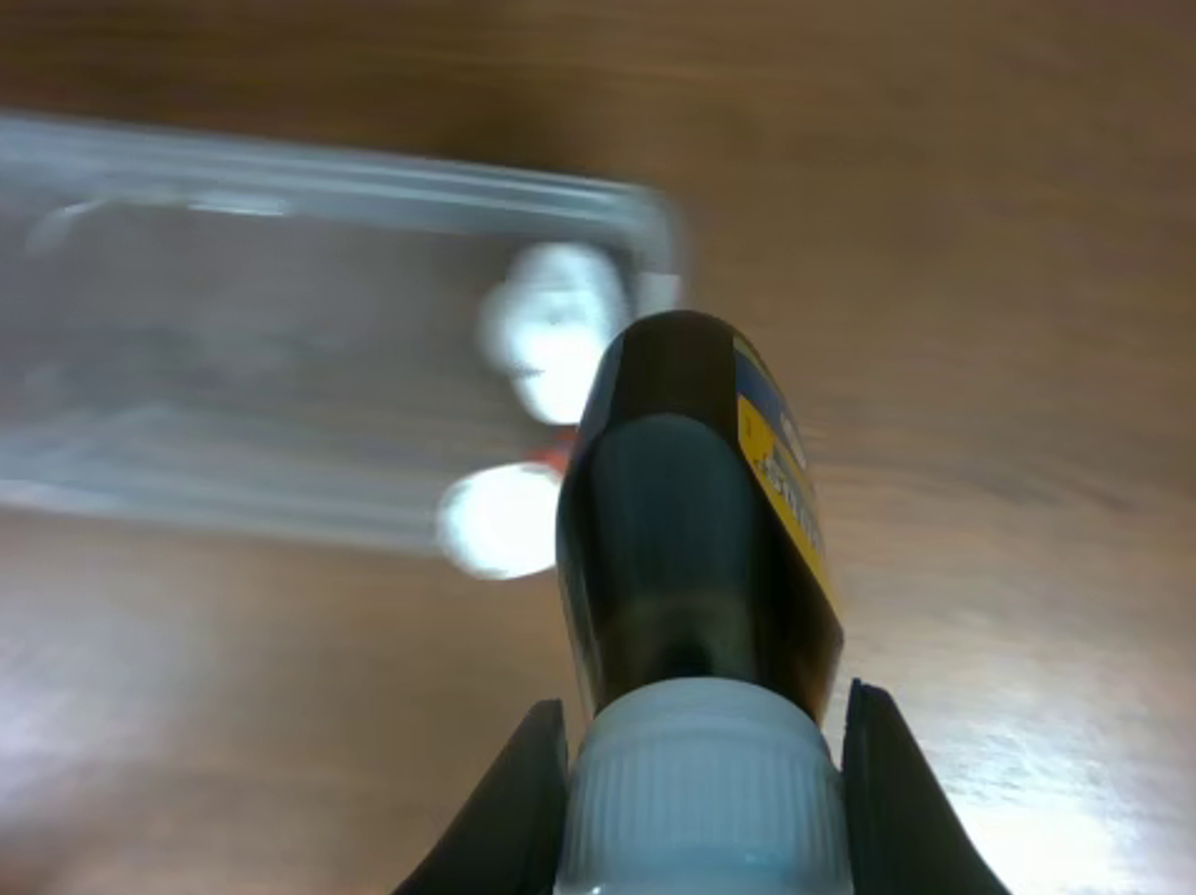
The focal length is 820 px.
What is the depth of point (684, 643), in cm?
8.6
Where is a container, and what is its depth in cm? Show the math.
Position in the image: (173, 308)
Edges: (234, 528), (277, 143)
Span in the image = √((277 - 234)² + (528 - 143)²) = 387 px
Actual span ≈ 18.6 cm
Distance from the camera = focal length · actual span / span in the image = 820 · 18.6 / 387 = 39.4 cm
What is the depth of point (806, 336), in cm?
37.6
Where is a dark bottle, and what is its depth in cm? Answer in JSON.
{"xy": [691, 536], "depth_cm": 9.5}
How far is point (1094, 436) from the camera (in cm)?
37.5
